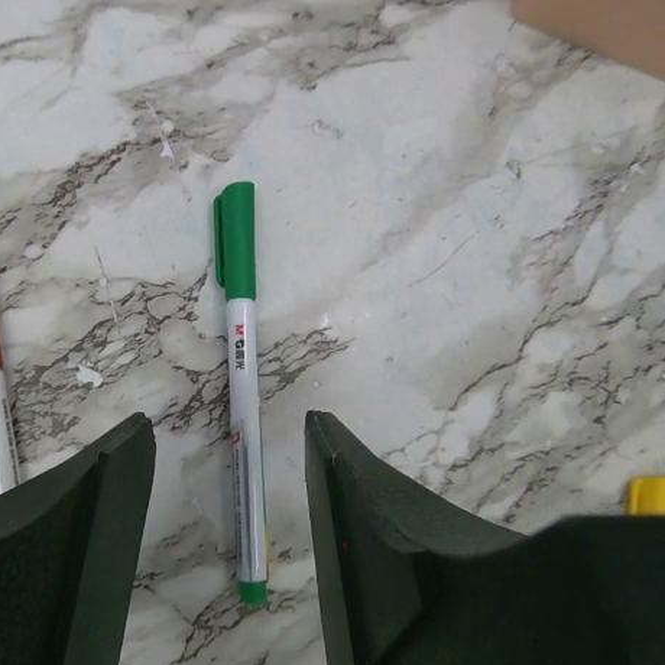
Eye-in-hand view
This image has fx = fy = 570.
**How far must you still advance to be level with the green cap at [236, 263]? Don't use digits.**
Sixty-seven millimetres.

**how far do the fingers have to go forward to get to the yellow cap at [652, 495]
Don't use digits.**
Eleven millimetres.

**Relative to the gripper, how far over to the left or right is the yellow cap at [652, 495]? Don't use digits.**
Right by one hundred fifty-six millimetres.

